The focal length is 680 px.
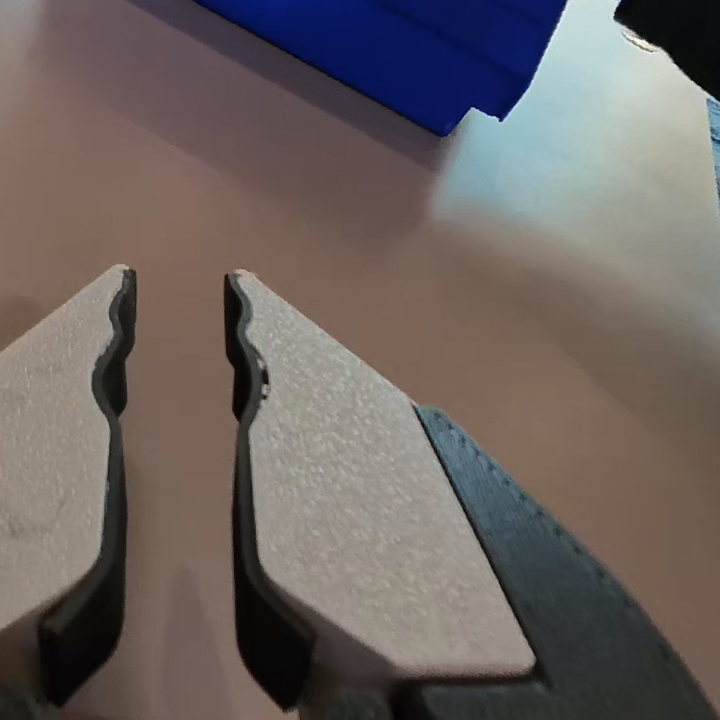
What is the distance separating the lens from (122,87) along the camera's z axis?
1.007 ft

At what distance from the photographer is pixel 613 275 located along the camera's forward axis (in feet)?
1.339

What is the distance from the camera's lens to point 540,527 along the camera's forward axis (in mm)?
86

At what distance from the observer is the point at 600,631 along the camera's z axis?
0.076 metres

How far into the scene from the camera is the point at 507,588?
0.254 feet

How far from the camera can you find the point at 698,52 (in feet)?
1.368

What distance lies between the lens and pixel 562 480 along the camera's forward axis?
0.958 feet

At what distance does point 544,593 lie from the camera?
78 mm

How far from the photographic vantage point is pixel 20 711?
0.054 meters
